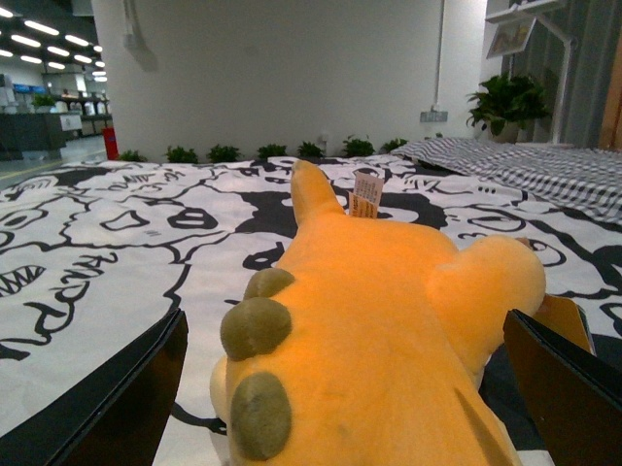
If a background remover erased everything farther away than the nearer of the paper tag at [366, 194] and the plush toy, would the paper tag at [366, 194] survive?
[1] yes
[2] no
[2]
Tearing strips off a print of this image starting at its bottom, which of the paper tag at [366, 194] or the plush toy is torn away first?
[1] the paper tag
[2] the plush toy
[2]
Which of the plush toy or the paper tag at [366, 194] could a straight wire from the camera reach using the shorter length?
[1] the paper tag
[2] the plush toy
[2]
